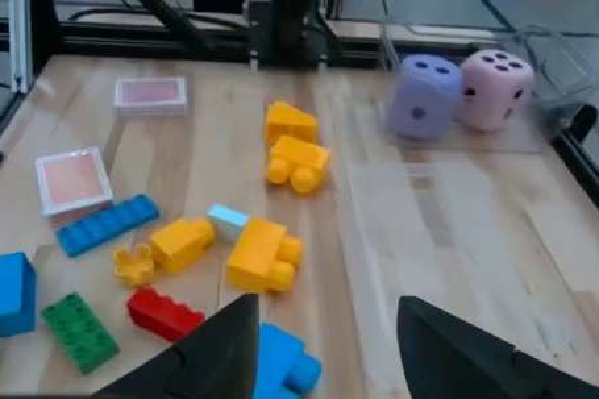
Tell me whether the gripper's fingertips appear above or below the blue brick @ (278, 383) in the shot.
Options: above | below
above
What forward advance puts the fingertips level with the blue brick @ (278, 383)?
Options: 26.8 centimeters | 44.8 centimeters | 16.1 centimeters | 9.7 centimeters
16.1 centimeters
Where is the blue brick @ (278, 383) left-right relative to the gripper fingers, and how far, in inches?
Left: 0.7 inches.
